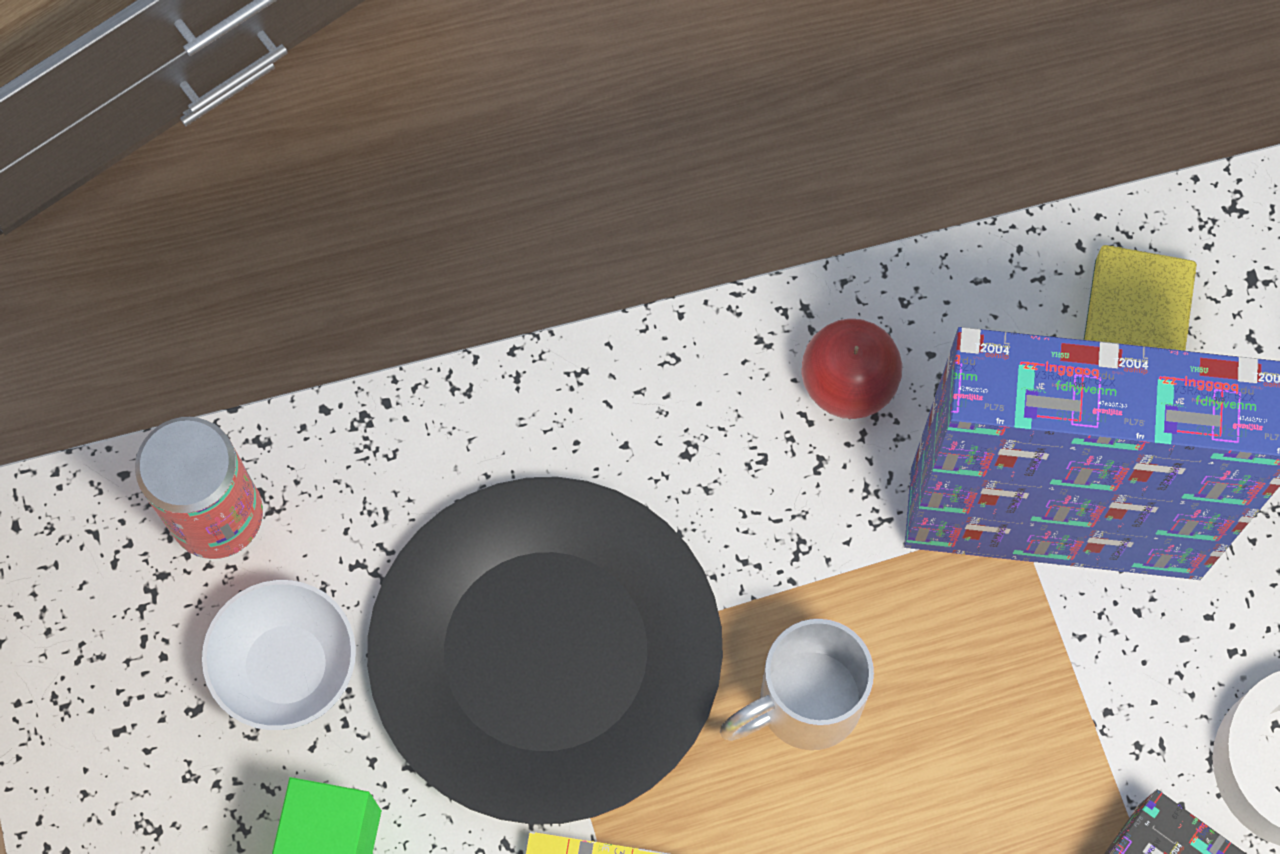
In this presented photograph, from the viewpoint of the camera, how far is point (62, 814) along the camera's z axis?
160.3cm

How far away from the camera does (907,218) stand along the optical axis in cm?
261.3

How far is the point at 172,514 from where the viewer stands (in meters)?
1.55

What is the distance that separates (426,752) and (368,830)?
72 mm

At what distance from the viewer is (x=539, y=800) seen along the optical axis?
5.217ft

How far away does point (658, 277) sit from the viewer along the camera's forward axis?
2.59 meters

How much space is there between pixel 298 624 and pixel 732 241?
107.9 centimetres

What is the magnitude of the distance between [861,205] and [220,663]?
3.944ft

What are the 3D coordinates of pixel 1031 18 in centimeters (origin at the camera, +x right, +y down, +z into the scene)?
(44.2, -46.2, 268.9)

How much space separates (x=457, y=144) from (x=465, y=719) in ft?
3.78

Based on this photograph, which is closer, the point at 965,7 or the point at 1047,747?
the point at 1047,747

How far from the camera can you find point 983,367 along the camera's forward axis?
140.2 centimetres

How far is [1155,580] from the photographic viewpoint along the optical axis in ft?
5.41

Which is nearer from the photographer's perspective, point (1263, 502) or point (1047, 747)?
point (1263, 502)

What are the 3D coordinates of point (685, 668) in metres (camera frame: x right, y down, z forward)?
(0.031, 0.164, 1.619)

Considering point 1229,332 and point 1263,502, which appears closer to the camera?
point 1263,502

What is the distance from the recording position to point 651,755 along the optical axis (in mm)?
1599
